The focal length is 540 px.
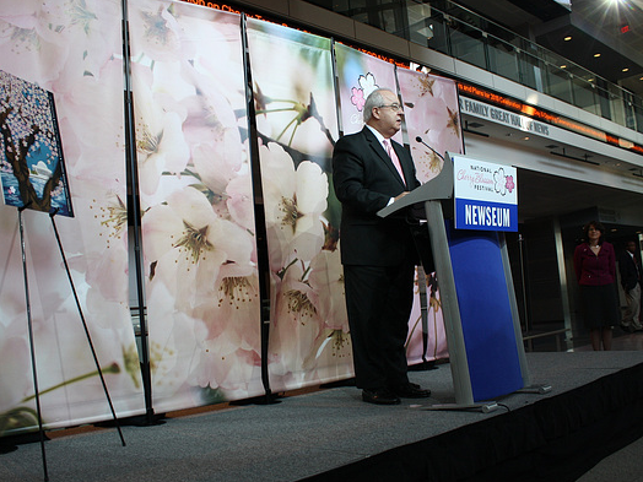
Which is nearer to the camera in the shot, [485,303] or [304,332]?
[485,303]

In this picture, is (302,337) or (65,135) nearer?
(65,135)

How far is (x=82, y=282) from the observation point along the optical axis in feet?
7.99

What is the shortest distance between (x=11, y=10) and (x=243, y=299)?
1753 mm

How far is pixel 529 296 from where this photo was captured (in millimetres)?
16039

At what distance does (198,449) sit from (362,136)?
1.60 meters

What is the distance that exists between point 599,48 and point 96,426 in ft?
45.5

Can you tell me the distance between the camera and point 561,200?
13.6 metres

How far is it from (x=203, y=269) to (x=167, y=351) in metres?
0.46

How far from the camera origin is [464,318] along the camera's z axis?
6.93 feet

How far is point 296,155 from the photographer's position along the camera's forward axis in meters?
3.39

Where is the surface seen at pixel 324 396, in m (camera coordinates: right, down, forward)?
(0.02, 0.83, 2.90)

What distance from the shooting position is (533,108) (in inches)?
356

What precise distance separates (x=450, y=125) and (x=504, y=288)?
2.60 meters

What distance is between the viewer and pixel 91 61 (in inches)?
104

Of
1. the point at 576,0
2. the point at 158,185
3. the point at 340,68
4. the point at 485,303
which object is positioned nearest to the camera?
the point at 485,303

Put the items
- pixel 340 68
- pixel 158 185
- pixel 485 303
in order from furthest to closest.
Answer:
pixel 340 68
pixel 158 185
pixel 485 303

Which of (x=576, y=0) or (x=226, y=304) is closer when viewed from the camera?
(x=226, y=304)

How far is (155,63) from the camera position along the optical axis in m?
2.85

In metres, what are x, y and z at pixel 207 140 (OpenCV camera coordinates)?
(-0.62, -0.55, 2.96)

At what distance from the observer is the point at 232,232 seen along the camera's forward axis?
9.77 feet

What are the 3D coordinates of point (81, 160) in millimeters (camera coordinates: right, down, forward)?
(-1125, -380, 2526)

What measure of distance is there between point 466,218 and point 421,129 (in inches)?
94.1
